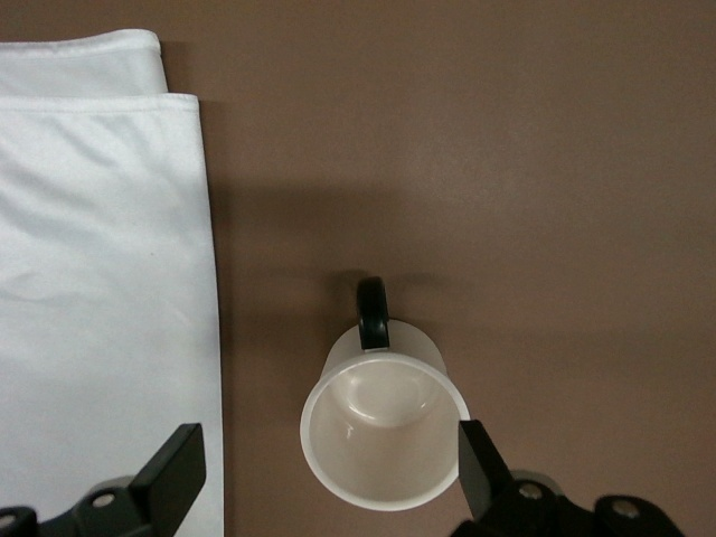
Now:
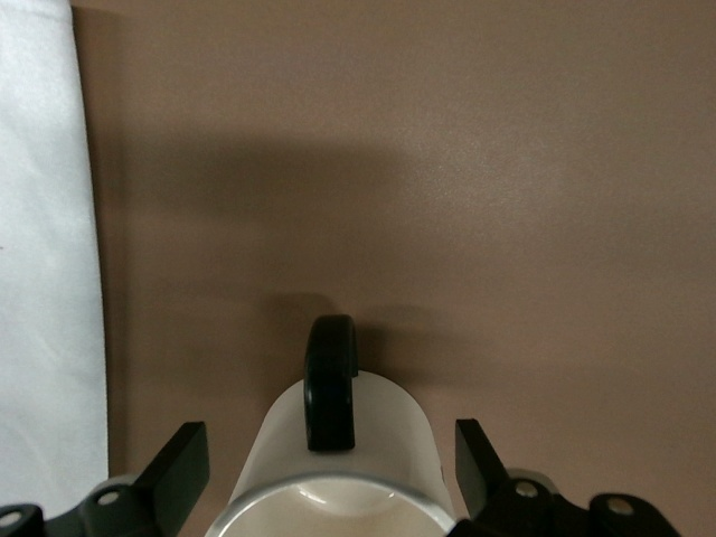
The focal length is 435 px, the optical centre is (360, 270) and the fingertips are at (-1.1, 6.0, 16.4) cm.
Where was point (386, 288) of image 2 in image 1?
[404, 263]
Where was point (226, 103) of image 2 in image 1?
[291, 157]
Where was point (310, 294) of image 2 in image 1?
[352, 270]
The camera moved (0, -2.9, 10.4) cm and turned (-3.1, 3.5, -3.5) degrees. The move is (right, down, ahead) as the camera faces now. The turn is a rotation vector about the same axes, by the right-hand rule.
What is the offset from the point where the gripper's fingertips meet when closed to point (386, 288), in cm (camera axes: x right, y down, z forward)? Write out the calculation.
Match in image 1: (404, 263)
Lens distortion: small
With the camera's turn undone = (404, 263) rotated by (3.1, -3.5, 3.5) degrees = (378, 241)
Shift in y = 241 - 288 = -47 px
Pixels from centre = 241 - 270 = -29 px
Depth = (focal length * move down - pixels from centre * move ahead) / shift = (435 * (-2.9) - (-29) * 10.4) / (-47) = (-1261.5 - (-301.6)) / (-47) = -959.9 / (-47) = 20.4 cm
Right of the camera = (x - centre x) * depth / focal length = (386 - 360) * 20.4 / 435 = 1.2 cm
Down from the camera = (y - centre y) * depth / focal length = (288 - 270) * 20.4 / 435 = 0.8 cm
Offset = (right, down, depth) - fingertips = (1.2, 0.8, 20.4) - (-1.1, 6.0, 16.4) = (2.3, -5.2, 4.0) cm
Would the fingertips close on that exact spot? no
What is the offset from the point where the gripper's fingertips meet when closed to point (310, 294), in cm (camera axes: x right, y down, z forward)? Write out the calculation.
Match in image 1: (352, 270)
Lens distortion: small
With the camera's turn undone = (352, 270) rotated by (3.1, -3.5, 3.5) degrees = (326, 245)
Shift in y = 245 - 294 = -49 px
Pixels from centre = 245 - 270 = -25 px
Depth = (focal length * move down - pixels from centre * move ahead) / shift = (435 * (-2.9) - (-25) * 10.4) / (-49) = (-1261.5 - (-260)) / (-49) = -1001.5 / (-49) = 20.4 cm
Right of the camera = (x - centre x) * depth / focal length = (310 - 360) * 20.4 / 435 = -2.3 cm
Down from the camera = (y - centre y) * depth / focal length = (294 - 270) * 20.4 / 435 = 1.1 cm
Offset = (right, down, depth) - fingertips = (-2.3, 1.1, 20.4) - (-1.1, 6.0, 16.4) = (-1.2, -4.9, 4.0) cm
Would the fingertips close on that exact spot? no
